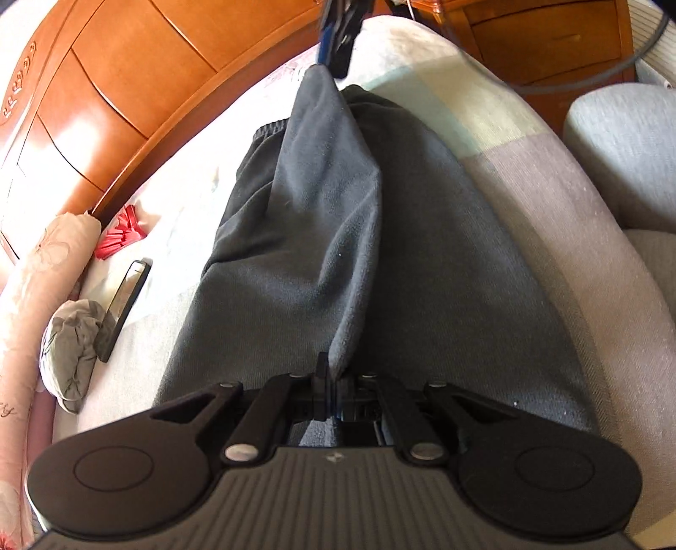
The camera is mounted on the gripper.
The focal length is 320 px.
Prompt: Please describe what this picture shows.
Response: A black gripper is in the foreground over a bed with a wooden headboard, where a dark grey garment is spread out and partly lifted, with a few small items lying to the left.

Prompt: How far does the dark grey garment at (338, 237) lie from the point of view of this shot in inches? Reply in plain English.
Response: I'd estimate 6.7in.

Prompt: Give the depth of the spot at pixel (341, 292) relative to the camera. Report lengths in inches. Reply in plain English.
Response: Approximately 6.4in.

Prompt: how about the spot at pixel (467, 196), is it farther than 13in from the camera
Return a boolean.
Response: false

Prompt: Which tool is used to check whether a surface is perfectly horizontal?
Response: A spirit level.

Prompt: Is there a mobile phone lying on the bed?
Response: Yes, a mobile phone is lying on the bed.

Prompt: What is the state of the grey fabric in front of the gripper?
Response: It is spread out unevenly, with part of it pulled up into a raised fold.

